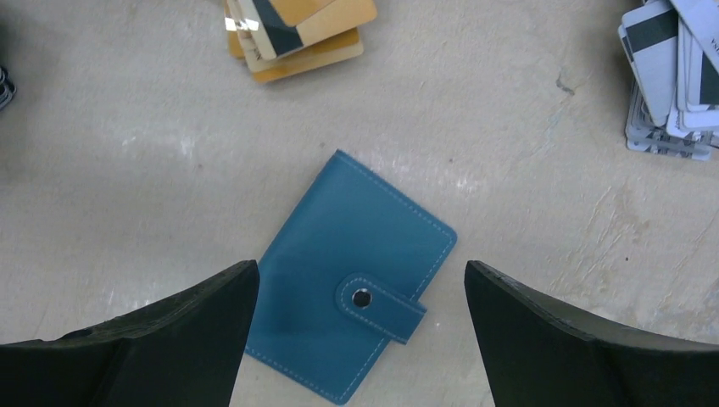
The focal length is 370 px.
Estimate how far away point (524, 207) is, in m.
0.203
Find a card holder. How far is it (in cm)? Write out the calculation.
Pixel: (326, 254)
Opposite edges: (284, 373), (405, 196)
Apparent size = sqrt((405 - 284)^2 + (373 - 196)^2) = 214 px
Physical size: about 10.3 cm
Distance from the camera = focal length * physical size / apparent size = 370 * 10.3 / 214 = 17.8 cm
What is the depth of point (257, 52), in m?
0.167
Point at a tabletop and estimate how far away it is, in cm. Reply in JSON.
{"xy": [127, 170], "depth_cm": 17.7}
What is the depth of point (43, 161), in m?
0.172
